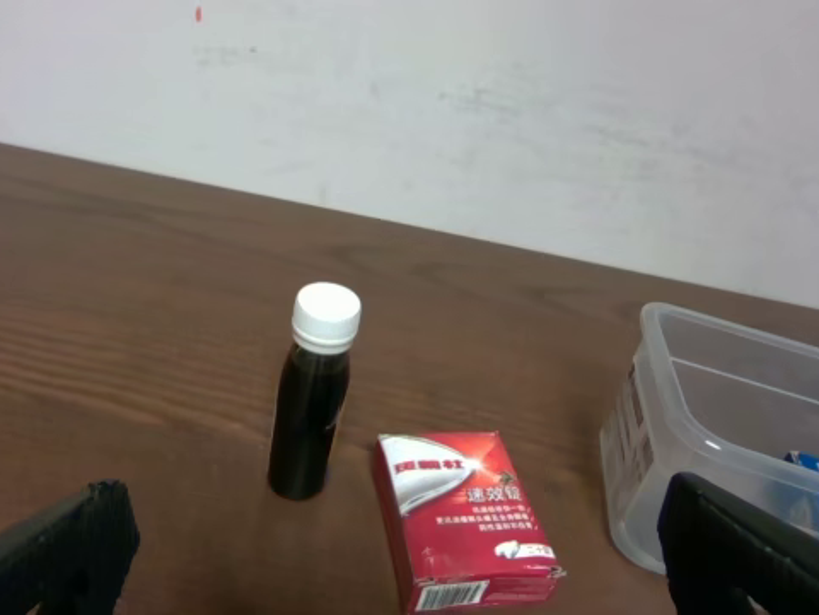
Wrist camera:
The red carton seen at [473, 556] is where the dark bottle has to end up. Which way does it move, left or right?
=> right
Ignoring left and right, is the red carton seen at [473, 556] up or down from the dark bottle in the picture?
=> down
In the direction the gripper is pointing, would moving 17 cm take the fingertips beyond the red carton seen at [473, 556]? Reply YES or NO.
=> YES
